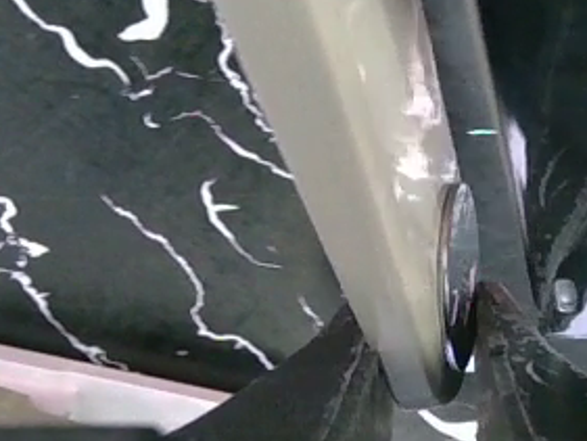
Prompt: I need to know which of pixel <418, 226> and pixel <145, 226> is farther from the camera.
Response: Pixel <145, 226> is farther.

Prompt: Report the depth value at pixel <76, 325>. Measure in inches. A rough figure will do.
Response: Roughly 9 in.

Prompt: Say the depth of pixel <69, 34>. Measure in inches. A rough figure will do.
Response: Estimated at 8 in.

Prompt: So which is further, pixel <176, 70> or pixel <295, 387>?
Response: My answer is pixel <176, 70>.

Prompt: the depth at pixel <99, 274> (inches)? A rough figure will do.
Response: Pixel <99, 274> sits about 9 in away.

